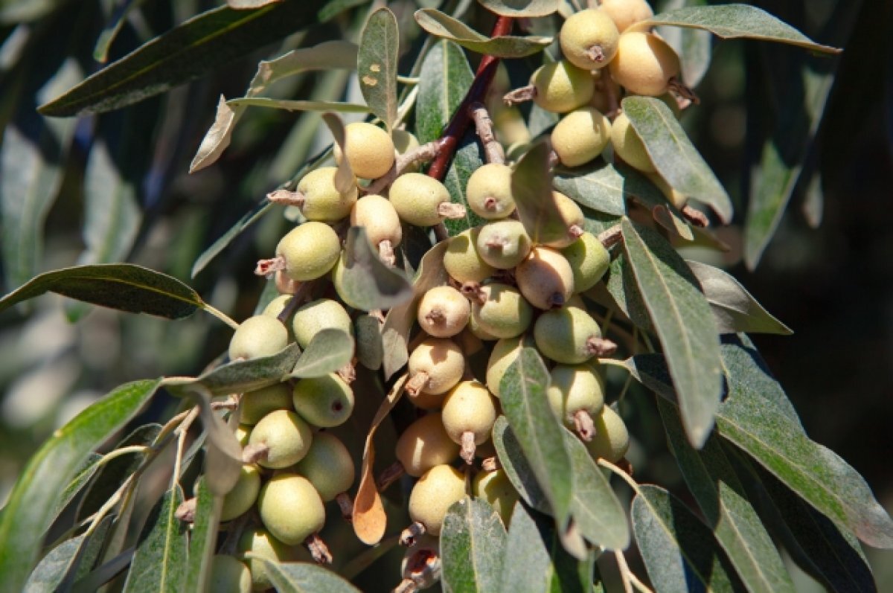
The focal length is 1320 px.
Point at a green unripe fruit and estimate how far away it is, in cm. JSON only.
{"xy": [291, 508], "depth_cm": 26.6}
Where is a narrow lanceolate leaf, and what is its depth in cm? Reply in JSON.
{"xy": [679, 326], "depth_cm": 25.5}
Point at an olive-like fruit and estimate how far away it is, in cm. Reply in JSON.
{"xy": [436, 496], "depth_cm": 27.6}
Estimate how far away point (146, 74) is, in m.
0.329
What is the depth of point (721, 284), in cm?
28.5
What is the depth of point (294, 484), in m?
0.269
